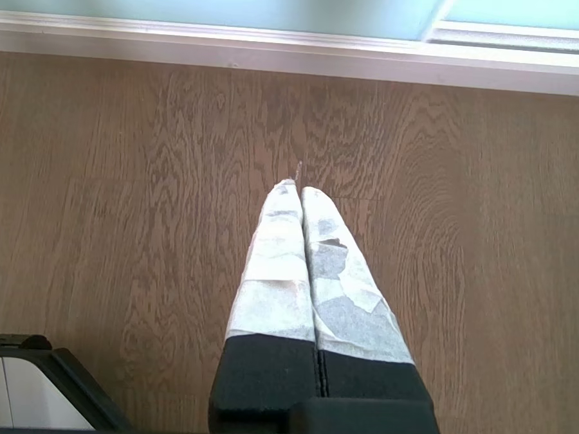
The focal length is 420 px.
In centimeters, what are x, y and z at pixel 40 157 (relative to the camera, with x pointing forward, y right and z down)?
(66.0, -41.6, -9.9)

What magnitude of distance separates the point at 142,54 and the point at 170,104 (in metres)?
0.102

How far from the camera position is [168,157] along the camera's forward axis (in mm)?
678

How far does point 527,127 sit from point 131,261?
2.281ft

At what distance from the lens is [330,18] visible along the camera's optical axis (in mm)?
615

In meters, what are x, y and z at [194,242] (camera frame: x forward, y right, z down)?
(0.650, -0.152, 0.041)

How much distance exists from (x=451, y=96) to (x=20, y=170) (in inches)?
29.07

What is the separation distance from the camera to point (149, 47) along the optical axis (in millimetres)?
684

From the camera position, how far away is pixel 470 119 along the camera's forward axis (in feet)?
2.378

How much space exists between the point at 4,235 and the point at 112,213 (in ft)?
0.575

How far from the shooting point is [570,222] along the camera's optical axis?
0.704m

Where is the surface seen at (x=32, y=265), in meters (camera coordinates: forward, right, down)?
(0.619, -0.405, 0.076)

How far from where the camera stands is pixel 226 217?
26.08 inches

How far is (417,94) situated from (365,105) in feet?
0.302

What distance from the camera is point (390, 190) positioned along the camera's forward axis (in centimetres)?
69.0

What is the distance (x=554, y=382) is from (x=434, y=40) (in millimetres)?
554

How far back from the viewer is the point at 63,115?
26.75 inches

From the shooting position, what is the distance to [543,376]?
2.145 feet
